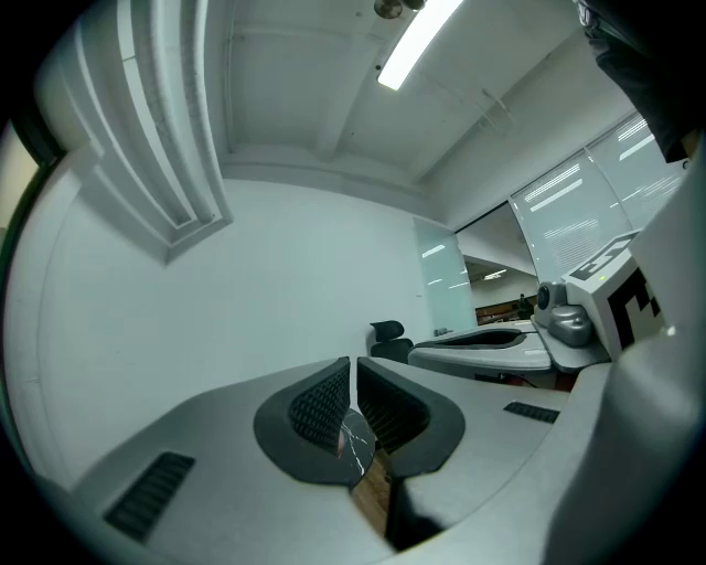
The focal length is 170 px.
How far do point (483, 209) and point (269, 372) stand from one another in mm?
3075

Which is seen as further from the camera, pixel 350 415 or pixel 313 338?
pixel 313 338

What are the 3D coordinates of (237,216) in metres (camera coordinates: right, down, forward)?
(-1.055, -0.568, 1.268)

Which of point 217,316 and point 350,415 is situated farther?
point 217,316

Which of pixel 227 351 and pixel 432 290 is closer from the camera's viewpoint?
pixel 227 351

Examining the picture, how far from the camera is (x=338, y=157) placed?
2121 mm

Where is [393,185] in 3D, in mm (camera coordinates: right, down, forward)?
(612, -1499, 2416)

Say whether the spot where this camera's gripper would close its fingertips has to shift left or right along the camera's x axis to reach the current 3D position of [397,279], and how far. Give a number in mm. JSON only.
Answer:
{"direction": "right", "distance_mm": 444}

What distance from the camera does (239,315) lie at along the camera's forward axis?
1088 millimetres

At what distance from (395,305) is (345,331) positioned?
0.578 m

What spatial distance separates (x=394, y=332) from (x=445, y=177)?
2.717m

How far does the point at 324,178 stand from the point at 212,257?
162.2 cm

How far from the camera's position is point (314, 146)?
1.958 meters

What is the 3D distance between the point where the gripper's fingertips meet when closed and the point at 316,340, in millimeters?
1260

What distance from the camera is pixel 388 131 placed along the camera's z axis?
1.870 metres

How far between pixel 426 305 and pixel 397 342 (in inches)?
25.41

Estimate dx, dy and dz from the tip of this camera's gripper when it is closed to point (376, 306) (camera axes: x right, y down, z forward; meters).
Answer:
(0.198, 0.196, 1.434)

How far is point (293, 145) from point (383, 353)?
9.108 ft

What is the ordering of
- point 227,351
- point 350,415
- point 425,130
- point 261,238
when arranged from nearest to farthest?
point 350,415 < point 227,351 < point 261,238 < point 425,130

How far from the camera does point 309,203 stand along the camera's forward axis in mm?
1581

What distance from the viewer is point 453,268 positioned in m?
2.128

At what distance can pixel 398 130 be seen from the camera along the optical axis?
6.080ft

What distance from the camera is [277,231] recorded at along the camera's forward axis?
1.379 m

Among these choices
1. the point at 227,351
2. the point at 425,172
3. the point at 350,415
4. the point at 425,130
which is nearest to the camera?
the point at 350,415

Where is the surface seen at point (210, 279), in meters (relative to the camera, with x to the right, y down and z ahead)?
(-1.128, 0.000, 1.059)

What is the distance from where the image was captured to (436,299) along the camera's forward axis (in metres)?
1.854

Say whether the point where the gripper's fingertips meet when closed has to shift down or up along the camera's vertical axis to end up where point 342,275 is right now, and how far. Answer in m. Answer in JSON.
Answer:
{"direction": "up", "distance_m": 0.094}
